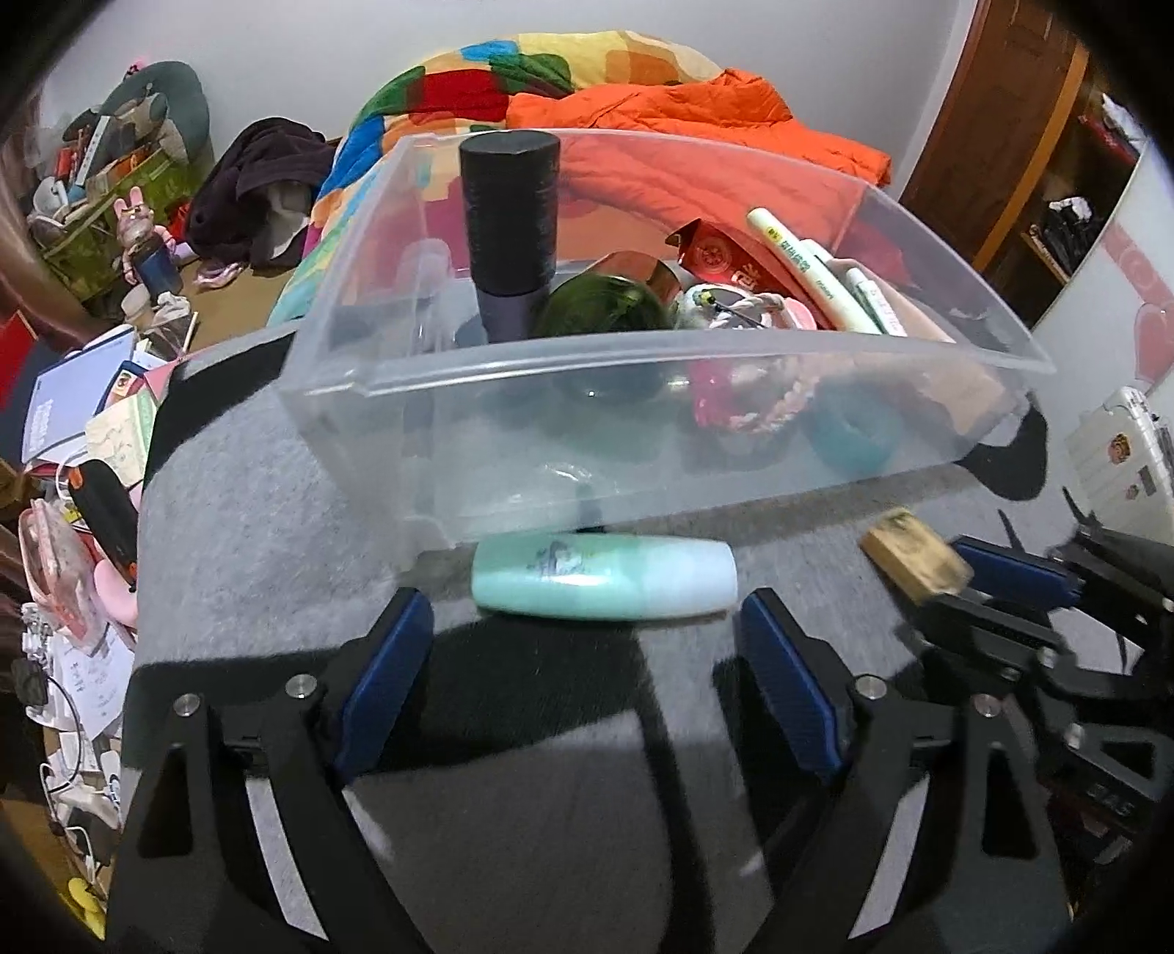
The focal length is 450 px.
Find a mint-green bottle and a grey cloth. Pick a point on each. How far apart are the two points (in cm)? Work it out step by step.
Mint-green bottle: at (604, 577), depth: about 11.1 cm
Grey cloth: at (242, 530), depth: about 11.7 cm
Difference across the image: about 11.9 cm
Depth difference = 11.7 - 11.1 = 0.6 cm
Distance = sqrt(difference across the image^2 + depth difference^2) = sqrt(11.9^2 + 0.6^2) = 11.9 cm
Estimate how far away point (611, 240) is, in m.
0.207
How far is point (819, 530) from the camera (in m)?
0.139
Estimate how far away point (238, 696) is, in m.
0.088
